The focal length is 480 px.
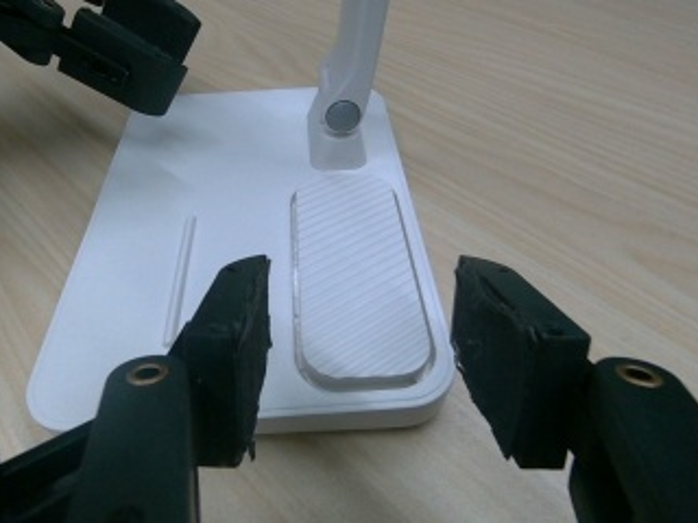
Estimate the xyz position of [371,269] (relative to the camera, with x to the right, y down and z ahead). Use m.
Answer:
(0.008, 0.003, 0.163)

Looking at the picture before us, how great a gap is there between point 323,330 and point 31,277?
11.2cm

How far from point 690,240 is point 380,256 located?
0.136 m

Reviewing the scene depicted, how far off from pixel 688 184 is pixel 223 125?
0.219 meters

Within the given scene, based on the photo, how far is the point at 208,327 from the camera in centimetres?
7.0

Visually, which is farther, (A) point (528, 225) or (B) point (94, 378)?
(A) point (528, 225)

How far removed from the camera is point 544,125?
0.257 metres

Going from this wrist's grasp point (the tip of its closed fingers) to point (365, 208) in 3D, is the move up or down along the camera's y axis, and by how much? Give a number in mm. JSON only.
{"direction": "up", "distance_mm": 27}

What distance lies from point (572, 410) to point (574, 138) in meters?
0.213

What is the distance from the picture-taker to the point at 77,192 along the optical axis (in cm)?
19.9

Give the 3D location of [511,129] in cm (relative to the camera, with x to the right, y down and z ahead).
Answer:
(8.4, -6.9, 25.2)

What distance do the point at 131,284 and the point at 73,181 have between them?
8.0 cm

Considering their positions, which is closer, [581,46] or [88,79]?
[88,79]

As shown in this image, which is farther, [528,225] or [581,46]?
[581,46]

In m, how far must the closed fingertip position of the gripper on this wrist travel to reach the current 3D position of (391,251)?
0.058

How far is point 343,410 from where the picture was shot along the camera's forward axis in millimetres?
130

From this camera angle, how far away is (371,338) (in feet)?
0.474

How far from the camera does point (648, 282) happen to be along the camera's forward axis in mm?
188

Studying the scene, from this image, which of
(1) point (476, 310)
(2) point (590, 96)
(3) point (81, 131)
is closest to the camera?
(1) point (476, 310)

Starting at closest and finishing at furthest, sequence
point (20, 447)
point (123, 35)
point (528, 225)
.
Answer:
point (20, 447) → point (123, 35) → point (528, 225)

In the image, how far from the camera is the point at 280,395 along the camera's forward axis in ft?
0.434

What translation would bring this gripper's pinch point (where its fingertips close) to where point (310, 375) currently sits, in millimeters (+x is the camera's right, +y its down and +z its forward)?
(-13, 26, 23)

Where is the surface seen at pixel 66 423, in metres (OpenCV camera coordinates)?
(-0.072, 0.041, 0.115)

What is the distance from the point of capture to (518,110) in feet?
0.872

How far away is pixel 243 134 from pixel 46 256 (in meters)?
0.095

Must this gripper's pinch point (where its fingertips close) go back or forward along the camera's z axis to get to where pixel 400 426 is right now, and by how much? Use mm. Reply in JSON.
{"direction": "forward", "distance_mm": 25}

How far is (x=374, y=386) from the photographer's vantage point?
13.6 centimetres
